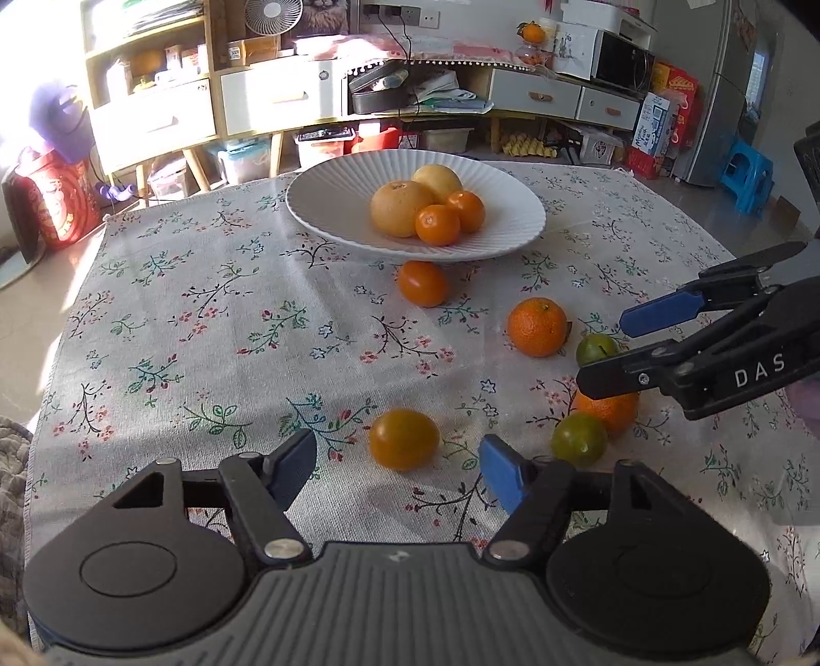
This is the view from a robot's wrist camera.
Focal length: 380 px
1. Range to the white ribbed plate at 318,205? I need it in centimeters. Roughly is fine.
about 29 cm
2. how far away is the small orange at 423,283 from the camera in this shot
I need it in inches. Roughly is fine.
about 10 in
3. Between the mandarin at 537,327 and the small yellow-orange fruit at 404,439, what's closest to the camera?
the small yellow-orange fruit
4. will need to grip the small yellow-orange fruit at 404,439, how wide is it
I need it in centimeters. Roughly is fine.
about 3 cm
